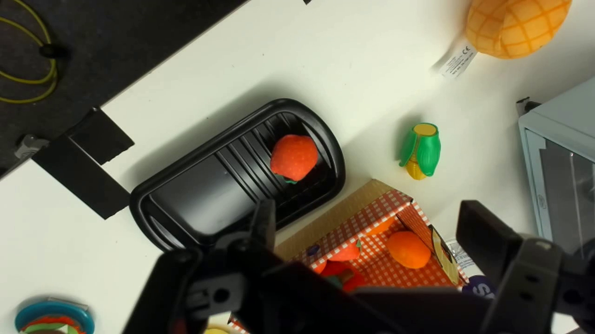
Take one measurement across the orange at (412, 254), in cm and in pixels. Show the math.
True size ≈ 6.1 cm
Opposite edges: (392, 233), (424, 267)
Size in pixels = √((424 - 392)² + (267 - 233)²) = 47 px
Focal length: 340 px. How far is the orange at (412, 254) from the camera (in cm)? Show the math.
Depth = focal length · true size / size in pixels = 340 · 6.1 / 47 = 44.1 cm
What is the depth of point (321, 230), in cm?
44.0
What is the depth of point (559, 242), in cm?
53.1
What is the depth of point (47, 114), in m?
1.097
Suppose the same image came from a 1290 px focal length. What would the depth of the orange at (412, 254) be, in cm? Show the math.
Depth = focal length · true size / size in pixels = 1290 · 6.1 / 47 = 167.4 cm
